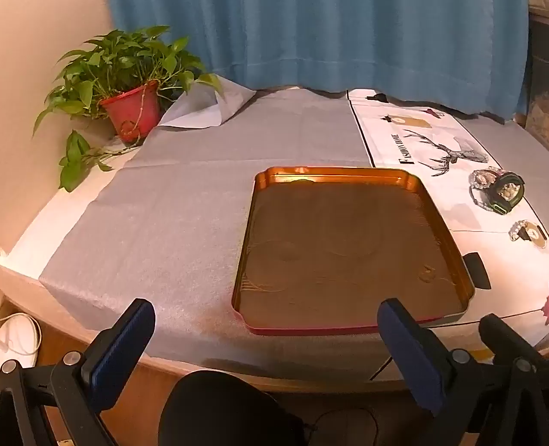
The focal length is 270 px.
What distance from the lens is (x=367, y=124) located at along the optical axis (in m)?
0.553

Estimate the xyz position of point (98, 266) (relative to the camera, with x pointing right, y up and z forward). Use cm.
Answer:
(-24.4, -6.1, 30.8)

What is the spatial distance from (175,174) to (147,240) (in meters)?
0.164

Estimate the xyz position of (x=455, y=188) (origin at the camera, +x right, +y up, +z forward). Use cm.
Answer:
(30.4, 5.7, 36.6)

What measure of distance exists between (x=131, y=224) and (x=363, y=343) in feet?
1.157

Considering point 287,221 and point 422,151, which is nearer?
point 287,221

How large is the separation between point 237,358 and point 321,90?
2.281 feet

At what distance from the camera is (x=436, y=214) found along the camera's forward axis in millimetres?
307

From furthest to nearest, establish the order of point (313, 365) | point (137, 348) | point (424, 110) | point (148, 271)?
1. point (424, 110)
2. point (148, 271)
3. point (313, 365)
4. point (137, 348)

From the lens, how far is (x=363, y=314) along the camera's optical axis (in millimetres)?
238

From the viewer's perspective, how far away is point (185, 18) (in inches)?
21.72

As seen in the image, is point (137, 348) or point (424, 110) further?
point (424, 110)

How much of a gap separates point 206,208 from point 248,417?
0.918 ft

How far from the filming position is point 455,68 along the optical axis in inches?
20.23

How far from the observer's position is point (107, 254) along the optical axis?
1.054 ft

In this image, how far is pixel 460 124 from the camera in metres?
0.573

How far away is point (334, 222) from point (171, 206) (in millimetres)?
243

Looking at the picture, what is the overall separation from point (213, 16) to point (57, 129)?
494mm

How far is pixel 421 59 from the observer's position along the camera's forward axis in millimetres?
534

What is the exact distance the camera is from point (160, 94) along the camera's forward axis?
0.571 m

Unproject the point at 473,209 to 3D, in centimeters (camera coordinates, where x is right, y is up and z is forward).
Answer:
(31.1, 2.1, 32.8)

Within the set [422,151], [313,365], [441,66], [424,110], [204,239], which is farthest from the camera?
[424,110]

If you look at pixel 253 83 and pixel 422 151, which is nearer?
pixel 422 151
